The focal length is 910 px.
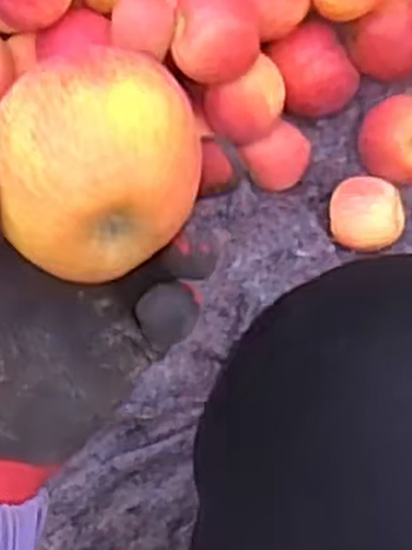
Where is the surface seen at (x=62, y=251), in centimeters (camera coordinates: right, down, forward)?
(-4.5, -0.7, 28.7)

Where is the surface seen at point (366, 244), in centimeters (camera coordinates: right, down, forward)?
(15.4, -2.8, 88.9)

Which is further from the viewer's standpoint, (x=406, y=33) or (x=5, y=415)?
(x=406, y=33)

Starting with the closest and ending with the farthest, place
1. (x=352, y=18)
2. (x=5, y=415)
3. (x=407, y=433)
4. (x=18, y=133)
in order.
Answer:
(x=18, y=133) → (x=5, y=415) → (x=407, y=433) → (x=352, y=18)

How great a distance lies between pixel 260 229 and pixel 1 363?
60.2cm

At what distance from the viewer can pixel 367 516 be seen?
437mm

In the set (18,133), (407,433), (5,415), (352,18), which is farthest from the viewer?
(352,18)

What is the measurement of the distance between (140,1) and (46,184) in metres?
0.570

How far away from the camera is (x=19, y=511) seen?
0.353 m

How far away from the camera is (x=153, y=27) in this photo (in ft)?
2.658

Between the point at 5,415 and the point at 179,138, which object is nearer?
the point at 179,138

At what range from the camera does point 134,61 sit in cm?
29.4

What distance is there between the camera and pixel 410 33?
0.881 meters

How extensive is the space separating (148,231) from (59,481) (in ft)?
2.035

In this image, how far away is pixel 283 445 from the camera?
0.440 metres

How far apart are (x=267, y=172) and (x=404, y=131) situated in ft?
0.436

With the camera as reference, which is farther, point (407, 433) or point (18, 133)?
point (407, 433)

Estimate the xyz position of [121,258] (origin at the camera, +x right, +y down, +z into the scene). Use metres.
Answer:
(-0.027, -0.005, 0.297)

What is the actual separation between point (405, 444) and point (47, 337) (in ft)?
0.607

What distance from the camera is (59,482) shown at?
86.2cm

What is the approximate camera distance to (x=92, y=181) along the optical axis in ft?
0.905

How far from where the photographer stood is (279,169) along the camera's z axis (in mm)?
905

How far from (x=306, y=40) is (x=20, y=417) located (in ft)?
2.087
